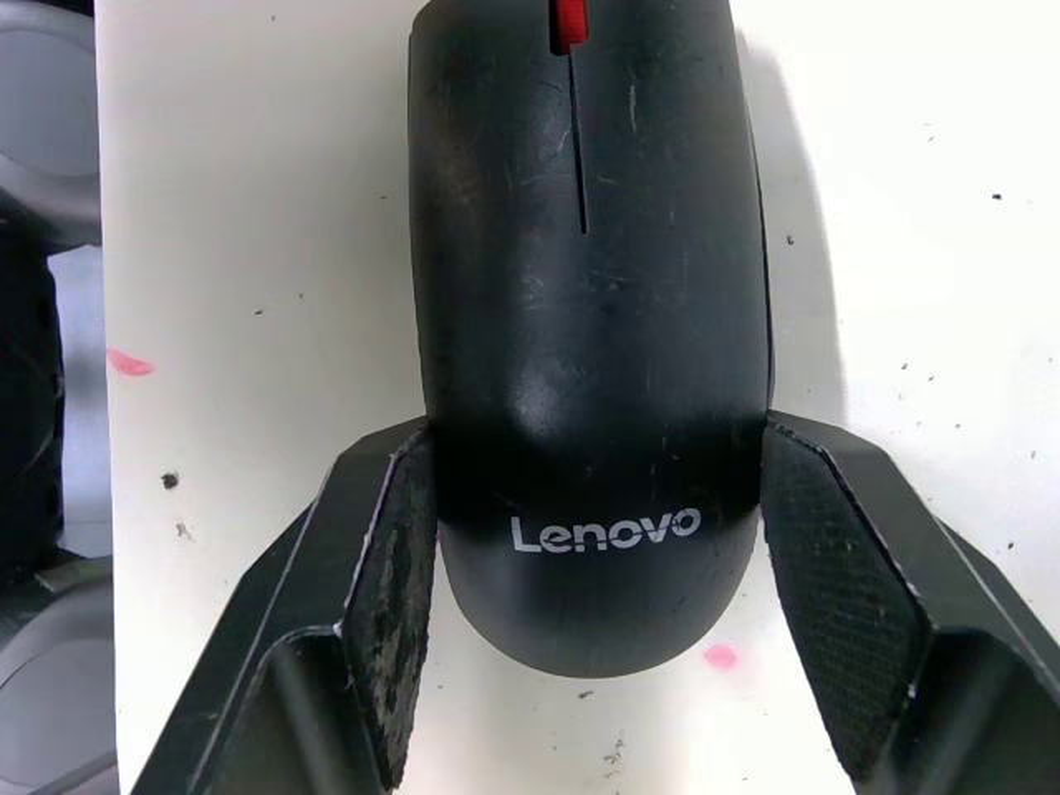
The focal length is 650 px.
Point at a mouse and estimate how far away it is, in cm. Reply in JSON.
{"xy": [590, 282], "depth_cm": 8.5}
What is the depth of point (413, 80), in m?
0.102
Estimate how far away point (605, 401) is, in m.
0.084
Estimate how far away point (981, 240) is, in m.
0.122
